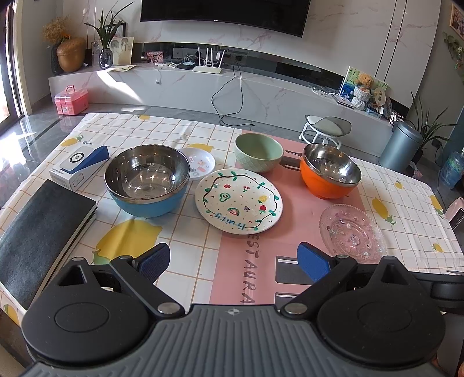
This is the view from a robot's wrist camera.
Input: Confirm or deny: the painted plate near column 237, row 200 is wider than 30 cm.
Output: No.
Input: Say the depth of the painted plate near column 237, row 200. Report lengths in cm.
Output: About 35.1 cm.
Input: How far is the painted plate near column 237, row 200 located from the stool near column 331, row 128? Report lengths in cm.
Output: About 103.4 cm.
